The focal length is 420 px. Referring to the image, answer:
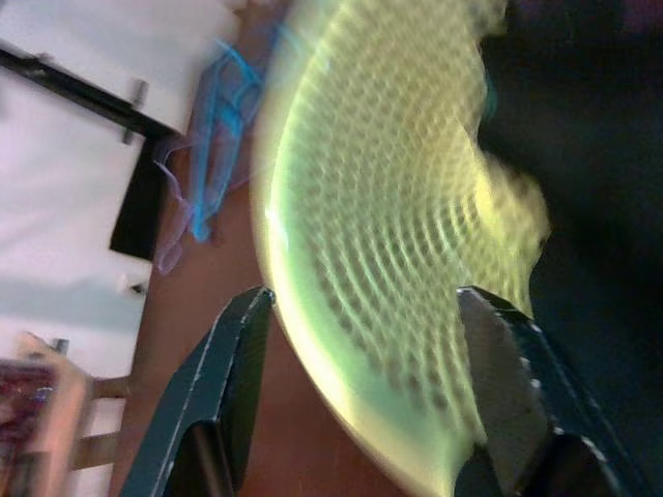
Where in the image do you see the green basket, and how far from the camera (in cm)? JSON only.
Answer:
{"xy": [383, 207], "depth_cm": 23.6}

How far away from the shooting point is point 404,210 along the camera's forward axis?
237mm

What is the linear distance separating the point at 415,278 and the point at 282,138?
0.104m

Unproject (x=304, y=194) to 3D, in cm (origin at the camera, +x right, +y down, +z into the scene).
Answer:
(-1.6, -2.9, 22.7)

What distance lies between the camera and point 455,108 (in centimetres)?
24.2

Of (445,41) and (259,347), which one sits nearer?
(259,347)

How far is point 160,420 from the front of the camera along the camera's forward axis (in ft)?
0.224

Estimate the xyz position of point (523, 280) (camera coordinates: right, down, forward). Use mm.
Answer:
(95, 16, 211)

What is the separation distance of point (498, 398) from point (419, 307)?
12.5cm

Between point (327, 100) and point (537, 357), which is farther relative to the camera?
point (327, 100)

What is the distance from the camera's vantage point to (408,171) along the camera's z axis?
243 millimetres

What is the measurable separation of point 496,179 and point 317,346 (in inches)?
5.42

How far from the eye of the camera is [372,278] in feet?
0.709

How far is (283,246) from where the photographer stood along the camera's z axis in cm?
21.6

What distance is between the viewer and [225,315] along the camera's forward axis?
91 mm

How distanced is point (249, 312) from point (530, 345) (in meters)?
0.057

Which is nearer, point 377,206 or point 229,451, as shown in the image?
point 229,451

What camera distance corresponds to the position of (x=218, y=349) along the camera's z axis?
0.266 ft
